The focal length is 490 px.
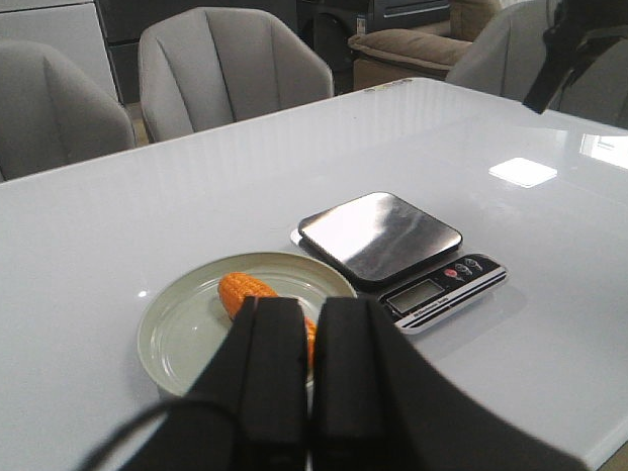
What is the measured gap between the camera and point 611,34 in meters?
0.40

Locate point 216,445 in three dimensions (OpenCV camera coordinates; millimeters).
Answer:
(-13, 28, 67)

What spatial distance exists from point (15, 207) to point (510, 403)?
680mm

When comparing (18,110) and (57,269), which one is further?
(18,110)

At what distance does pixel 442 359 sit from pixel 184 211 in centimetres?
39.8

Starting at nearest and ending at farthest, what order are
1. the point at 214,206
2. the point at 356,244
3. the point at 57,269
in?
the point at 356,244, the point at 57,269, the point at 214,206

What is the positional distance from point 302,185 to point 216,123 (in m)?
0.59

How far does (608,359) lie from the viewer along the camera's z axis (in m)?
0.42

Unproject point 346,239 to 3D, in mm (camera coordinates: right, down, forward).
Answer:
(35, 4, 528)

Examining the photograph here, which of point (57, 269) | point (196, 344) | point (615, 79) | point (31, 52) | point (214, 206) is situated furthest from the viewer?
point (615, 79)

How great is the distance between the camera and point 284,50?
3.983 ft

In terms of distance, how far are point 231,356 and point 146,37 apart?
46.97 inches

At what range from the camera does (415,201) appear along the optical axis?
26.13 inches

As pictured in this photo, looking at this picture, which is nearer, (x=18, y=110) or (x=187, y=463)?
(x=187, y=463)

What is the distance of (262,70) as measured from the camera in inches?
48.45

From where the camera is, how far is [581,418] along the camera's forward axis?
0.38 meters

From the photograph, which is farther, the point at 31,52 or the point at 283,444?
the point at 31,52

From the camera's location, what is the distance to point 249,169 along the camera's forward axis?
776mm

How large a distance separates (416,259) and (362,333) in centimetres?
40.3

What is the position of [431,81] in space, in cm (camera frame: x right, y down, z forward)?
(26.9, -35.4, 113.0)

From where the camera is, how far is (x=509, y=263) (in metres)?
0.54

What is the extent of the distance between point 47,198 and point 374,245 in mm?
506

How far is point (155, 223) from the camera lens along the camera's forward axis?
651mm
